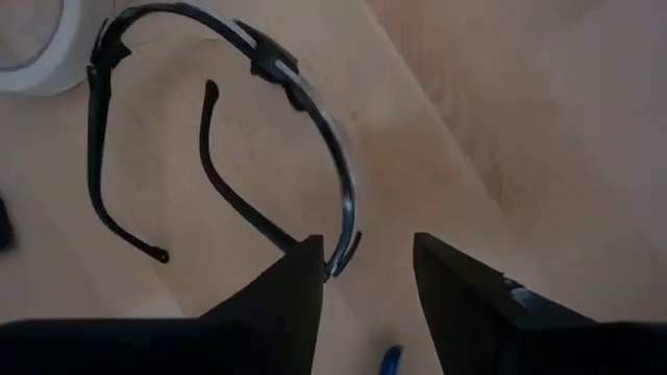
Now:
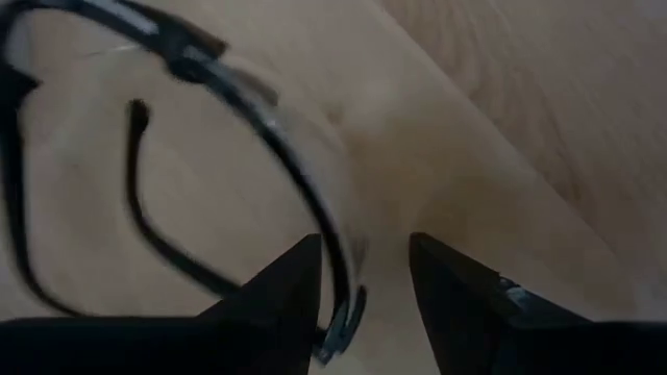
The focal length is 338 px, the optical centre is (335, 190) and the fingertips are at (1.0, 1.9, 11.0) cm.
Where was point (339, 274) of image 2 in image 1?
[347, 228]
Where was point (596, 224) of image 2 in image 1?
[511, 217]
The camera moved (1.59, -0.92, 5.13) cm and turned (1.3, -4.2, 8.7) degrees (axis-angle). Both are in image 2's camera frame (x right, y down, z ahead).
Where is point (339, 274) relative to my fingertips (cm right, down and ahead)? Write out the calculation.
Match in image 1: (347, 228)
Lens distortion: small
Without the rotation = (347, 228) rotated by (-1.3, 4.2, -8.7) degrees = (378, 232)
Shift in y = 232 - 274 = -42 px
Pixels from centre = 232 - 190 = 42 px
Depth = (focal length × move down - pixels from centre × move ahead) / shift = (338 × (-0.92) - 42 × 5.13) / (-42) = (-310.96 - 215.46) / (-42) = -526.42 / (-42) = 12.5 cm
Right of the camera = (x - centre x) × depth / focal length = (339 - 335) × 12.5 / 338 = 0.1 cm
Down from the camera = (y - centre y) × depth / focal length = (274 - 190) × 12.5 / 338 = 3.1 cm
From the fingertips = (right, down, depth) - fingertips = (0.1, 3.1, 12.5) - (1.0, 1.9, 11.0) = (-0.9, 1.2, 1.5) cm
Would the fingertips close on that exact spot? maybe
